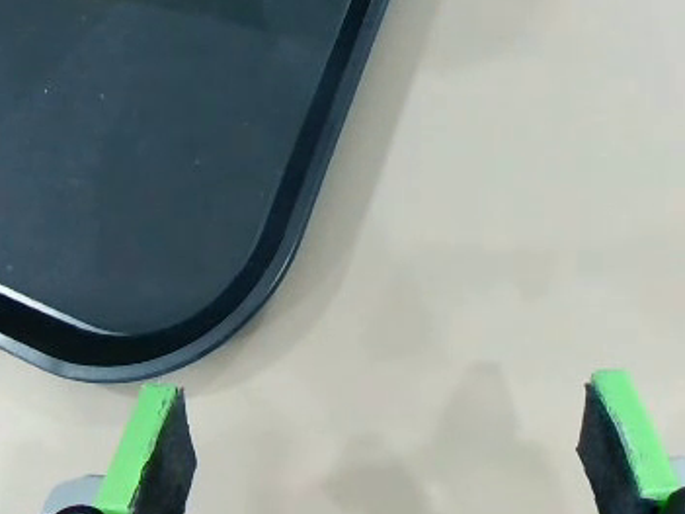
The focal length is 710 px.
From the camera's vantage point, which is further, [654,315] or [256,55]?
[256,55]

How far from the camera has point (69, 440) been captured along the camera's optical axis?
0.198 metres

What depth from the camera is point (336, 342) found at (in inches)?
7.72

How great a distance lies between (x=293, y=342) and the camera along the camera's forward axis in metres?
0.198

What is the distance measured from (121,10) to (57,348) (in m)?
0.115

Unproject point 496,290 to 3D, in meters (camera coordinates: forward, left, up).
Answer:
(0.194, -0.043, -0.010)

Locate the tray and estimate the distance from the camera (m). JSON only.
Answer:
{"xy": [59, 190], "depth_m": 0.214}

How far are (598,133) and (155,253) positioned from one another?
0.137m

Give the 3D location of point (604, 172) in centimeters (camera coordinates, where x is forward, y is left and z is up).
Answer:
(19.8, -7.7, 2.4)

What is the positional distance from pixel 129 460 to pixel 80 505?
0.017m

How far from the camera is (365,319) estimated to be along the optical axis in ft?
0.645

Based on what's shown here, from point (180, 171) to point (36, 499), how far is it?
11.1cm

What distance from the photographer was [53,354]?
0.191m

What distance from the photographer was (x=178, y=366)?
0.189 meters

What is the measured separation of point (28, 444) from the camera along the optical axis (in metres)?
0.199

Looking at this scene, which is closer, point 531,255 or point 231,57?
point 531,255

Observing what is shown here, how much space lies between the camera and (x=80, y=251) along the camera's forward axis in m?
0.208
